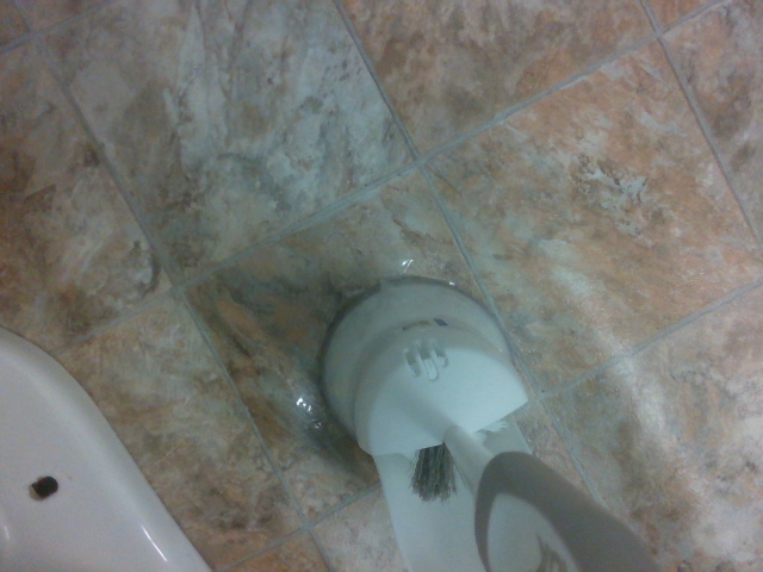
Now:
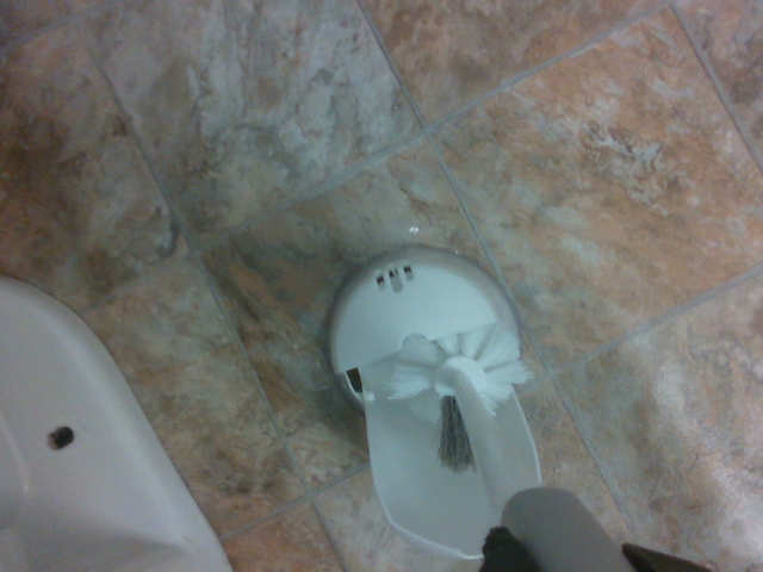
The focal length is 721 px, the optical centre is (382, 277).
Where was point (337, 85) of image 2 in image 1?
[327, 113]
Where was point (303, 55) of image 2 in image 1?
[290, 81]
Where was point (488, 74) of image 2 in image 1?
[481, 106]
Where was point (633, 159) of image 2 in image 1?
[620, 191]
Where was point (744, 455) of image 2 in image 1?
[717, 466]
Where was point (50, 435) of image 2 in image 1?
[32, 485]
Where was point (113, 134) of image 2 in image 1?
[84, 164]
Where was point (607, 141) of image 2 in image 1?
[596, 174]
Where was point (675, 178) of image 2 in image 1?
[659, 209]
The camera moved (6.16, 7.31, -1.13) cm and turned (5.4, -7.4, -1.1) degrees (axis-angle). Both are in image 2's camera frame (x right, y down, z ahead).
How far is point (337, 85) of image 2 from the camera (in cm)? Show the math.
In image 1: (327, 113)
Lens distortion: small
Without the rotation = (327, 113) rotated by (-5.4, 7.4, 1.1) degrees = (423, 183)
Disparity in y = 183 - 85 = 98 px
Pixels from centre = 183 - 277 = -94 px
Depth = (focal length · move down - pixels from centre · move ahead) / disparity = (721 · 7.31 - (-94) · (-1.13)) / 98 = (5270.51 - 106.22) / 98 = 5164.29 / 98 = 52.7 cm
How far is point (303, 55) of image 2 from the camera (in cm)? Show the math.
In image 1: (290, 81)
Lens distortion: small
Without the rotation = (290, 81) rotated by (-5.4, 7.4, 1.1) degrees = (388, 153)
Disparity in y = 153 - 55 = 98 px
Pixels from centre = 153 - 277 = -124 px
Depth = (focal length · move down - pixels from centre · move ahead) / disparity = (721 · 7.31 - (-124) · (-1.13)) / 98 = (5270.51 - 140.12) / 98 = 5130.39 / 98 = 52.4 cm
